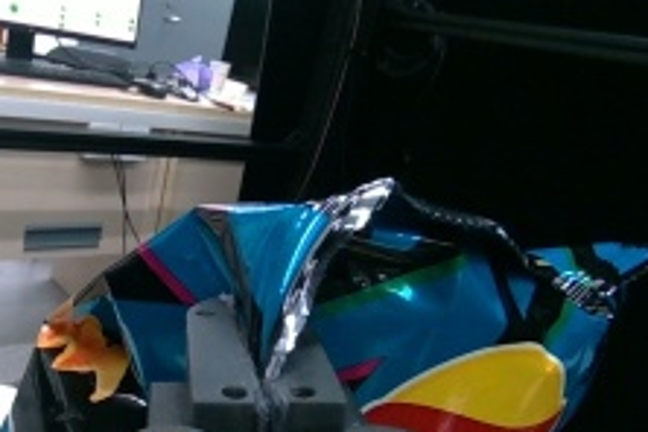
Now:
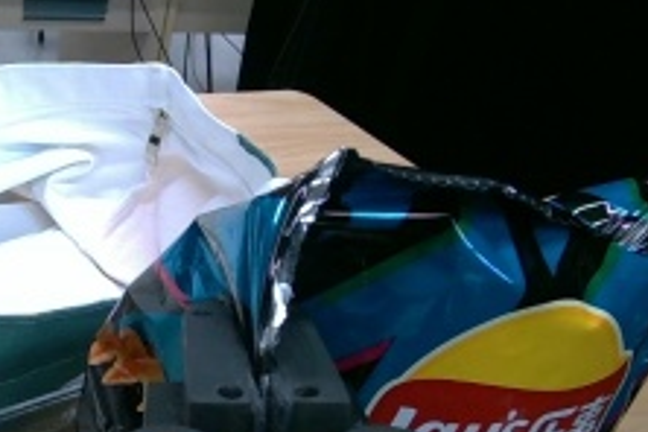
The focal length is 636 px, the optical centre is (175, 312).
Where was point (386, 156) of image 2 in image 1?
hidden
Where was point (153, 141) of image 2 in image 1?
out of view
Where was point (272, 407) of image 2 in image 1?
on the gripper
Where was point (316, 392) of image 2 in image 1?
on the gripper
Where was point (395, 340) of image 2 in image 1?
moved
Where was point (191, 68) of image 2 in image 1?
hidden
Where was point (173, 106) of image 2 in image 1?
out of view
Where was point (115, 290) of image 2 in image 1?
out of view
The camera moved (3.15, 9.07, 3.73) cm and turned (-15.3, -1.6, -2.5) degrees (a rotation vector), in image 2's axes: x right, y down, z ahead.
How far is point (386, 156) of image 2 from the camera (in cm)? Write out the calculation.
Same point in image 1: hidden, so can't triangulate
Depth by eye ≈ 62.0 cm
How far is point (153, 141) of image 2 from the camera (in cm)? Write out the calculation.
Same point in image 1: out of view, so can't triangulate
Depth by eye ≈ 38.1 cm
